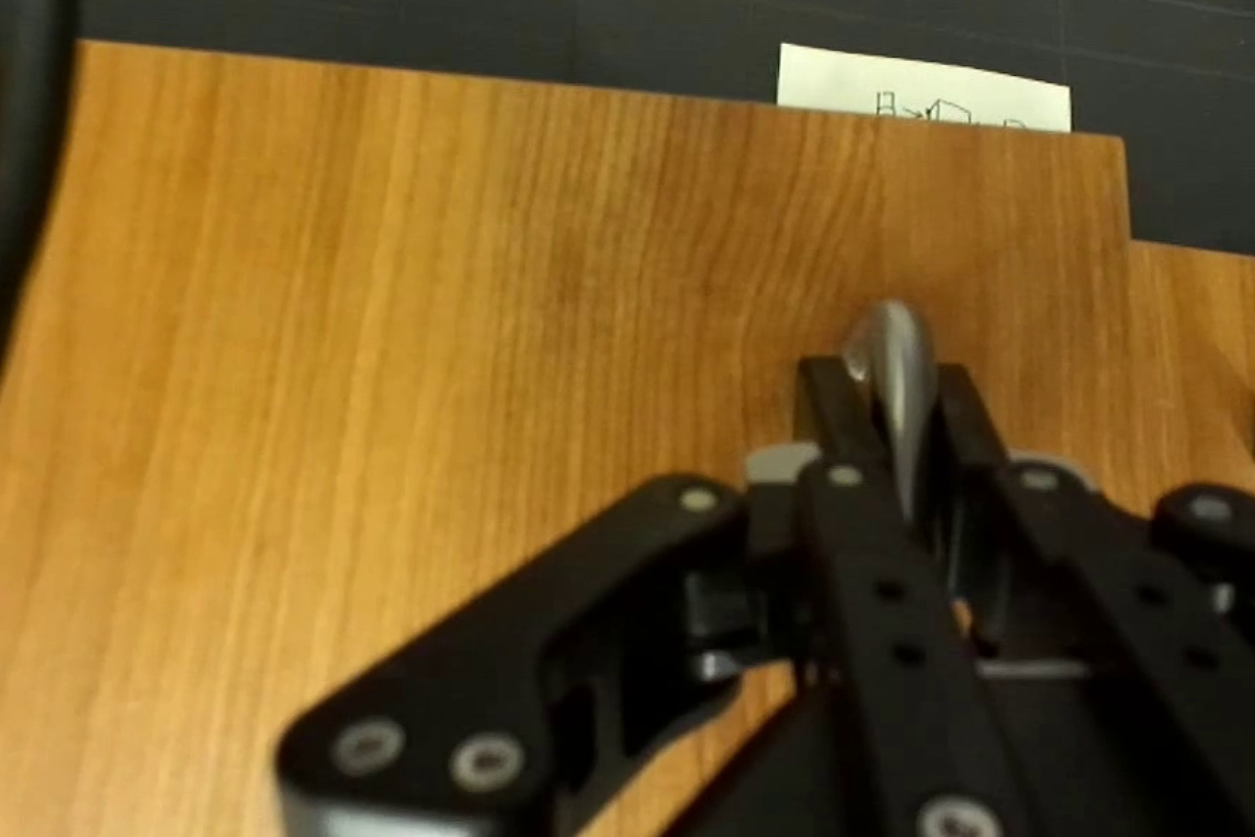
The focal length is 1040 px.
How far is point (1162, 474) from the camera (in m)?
0.235
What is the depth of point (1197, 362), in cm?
24.7
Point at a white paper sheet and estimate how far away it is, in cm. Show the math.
Location: (829, 79)
Endpoints: (778, 73), (1068, 106)
Apparent size = sqrt((1068 - 778)**2 + (106 - 73)**2) = 292 px
True size ~ 18.2 cm
Distance from the camera = focal length * true size / apparent size = 1040 * 18.2 / 292 = 64.8 cm
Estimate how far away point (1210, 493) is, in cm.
12.2
